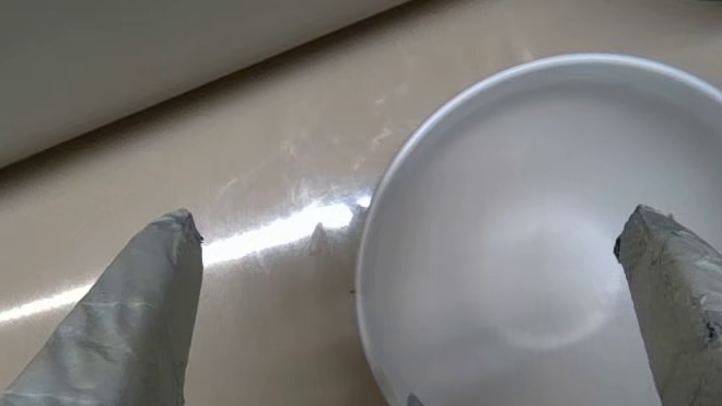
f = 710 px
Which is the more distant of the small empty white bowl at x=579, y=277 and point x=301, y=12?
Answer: The small empty white bowl at x=579, y=277.
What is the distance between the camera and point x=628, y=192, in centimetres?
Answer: 21.9 centimetres.
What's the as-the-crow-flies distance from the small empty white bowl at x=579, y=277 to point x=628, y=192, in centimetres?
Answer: 3.6 centimetres.
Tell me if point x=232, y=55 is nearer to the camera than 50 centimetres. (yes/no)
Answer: Yes.
